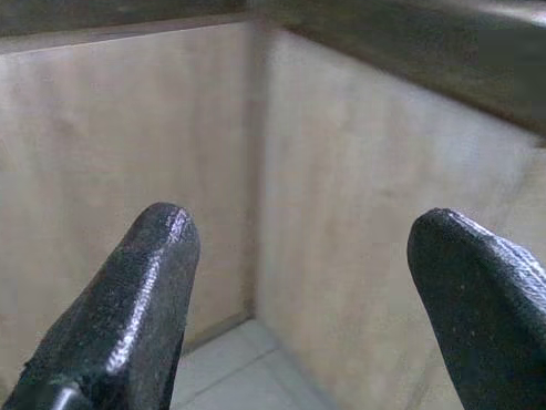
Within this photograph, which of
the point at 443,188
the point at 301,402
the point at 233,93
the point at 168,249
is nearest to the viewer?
the point at 168,249

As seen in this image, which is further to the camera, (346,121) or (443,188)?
(346,121)

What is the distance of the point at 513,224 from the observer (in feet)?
1.44

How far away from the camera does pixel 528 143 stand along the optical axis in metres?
0.40

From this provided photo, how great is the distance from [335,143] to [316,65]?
10.7 cm

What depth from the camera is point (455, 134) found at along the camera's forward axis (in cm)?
45.8

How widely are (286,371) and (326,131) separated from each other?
22.23 inches

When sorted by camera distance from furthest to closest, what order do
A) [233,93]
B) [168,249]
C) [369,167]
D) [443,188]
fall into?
[233,93]
[369,167]
[443,188]
[168,249]

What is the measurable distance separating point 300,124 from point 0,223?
428 mm

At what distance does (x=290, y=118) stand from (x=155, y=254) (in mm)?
619

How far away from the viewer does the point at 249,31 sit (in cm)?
63.7

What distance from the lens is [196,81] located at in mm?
634

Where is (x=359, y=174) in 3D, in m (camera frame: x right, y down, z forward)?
(0.114, -0.040, 0.599)

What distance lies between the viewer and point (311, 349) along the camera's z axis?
0.89m

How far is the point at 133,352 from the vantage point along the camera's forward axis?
0.06 metres

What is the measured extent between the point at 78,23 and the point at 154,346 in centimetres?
53.4

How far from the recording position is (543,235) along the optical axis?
41.9 centimetres

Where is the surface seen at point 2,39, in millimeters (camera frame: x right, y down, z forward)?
(-292, -178, 470)

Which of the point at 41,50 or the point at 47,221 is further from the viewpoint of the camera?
the point at 47,221

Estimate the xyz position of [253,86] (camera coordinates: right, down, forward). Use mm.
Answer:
(-32, -184, 696)

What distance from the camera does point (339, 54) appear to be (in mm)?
551

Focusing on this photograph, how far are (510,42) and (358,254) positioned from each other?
365mm

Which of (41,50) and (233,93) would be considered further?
(233,93)
